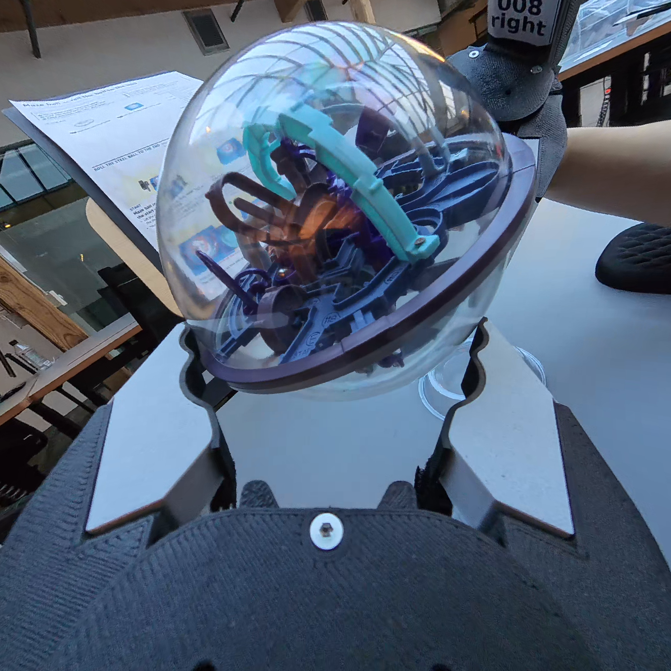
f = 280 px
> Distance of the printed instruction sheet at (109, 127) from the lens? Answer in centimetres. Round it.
43 centimetres
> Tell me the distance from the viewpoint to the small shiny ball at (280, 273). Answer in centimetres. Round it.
9 centimetres
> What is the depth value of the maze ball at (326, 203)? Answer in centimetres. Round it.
9 centimetres
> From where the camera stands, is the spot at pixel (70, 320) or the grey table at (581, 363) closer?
the grey table at (581, 363)
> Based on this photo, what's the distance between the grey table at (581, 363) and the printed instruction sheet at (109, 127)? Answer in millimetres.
686 millimetres
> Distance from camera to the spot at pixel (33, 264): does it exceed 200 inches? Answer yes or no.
no
